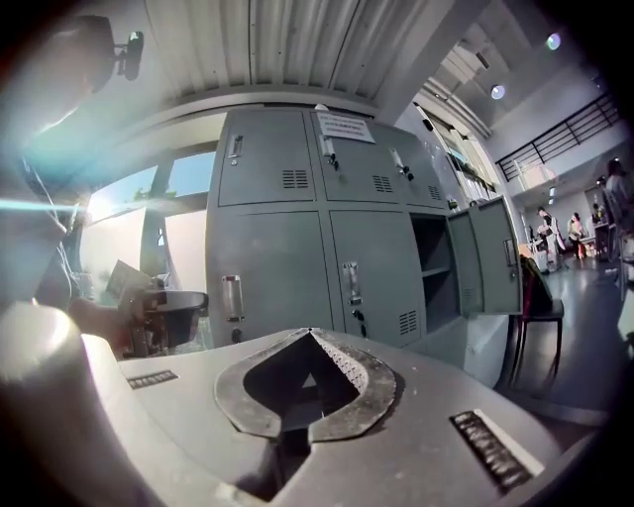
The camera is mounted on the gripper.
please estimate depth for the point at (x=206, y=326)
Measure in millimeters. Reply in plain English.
The point at (x=206, y=326) sits 889 millimeters from the camera.

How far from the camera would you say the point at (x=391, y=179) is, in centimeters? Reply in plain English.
The point at (x=391, y=179) sits 46.8 centimeters from the camera.

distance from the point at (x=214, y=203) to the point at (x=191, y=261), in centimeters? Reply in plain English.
The straight-line distance between the point at (x=214, y=203) and the point at (x=191, y=261) is 101.8 centimeters.

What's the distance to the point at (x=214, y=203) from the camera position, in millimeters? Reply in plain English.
In this image, the depth of the point at (x=214, y=203) is roughly 337 millimeters.

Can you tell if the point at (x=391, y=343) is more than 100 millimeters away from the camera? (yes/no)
Yes.

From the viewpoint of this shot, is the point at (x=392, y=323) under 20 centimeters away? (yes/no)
No.

